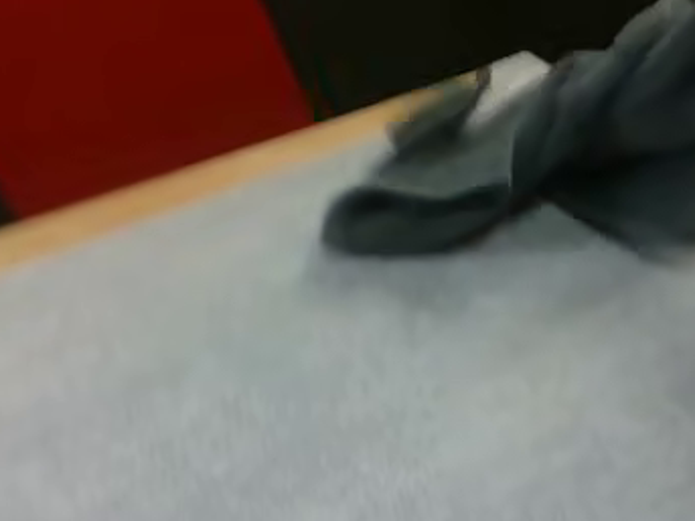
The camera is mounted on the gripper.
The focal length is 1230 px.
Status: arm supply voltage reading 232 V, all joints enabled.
[request] How far does the spot at pixel column 689, row 84 lie from the point of view of this shot? Answer in inches. Tell me briefly.
[reply] It's 27.6 in away.
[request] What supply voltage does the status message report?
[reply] The reported supply voltage is 232 V.
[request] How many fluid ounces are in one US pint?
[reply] 16 fluid ounces
[request] What is the distance between the camera and the spot @ column 606, row 134? Answer in inches. Tell me briefly.
[reply] It's roughly 30.2 in from the lens.
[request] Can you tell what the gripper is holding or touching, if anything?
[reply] No gripper contact is clearly visible
[request] Distance of the spot at pixel column 315, row 244 from the lens? Answer in inches. Tell me briefly.
[reply] That's 29.9 in.
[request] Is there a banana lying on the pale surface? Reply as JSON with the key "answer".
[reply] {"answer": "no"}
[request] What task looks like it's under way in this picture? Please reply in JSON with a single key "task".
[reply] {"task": "handling or folding a piece of cloth on a table"}
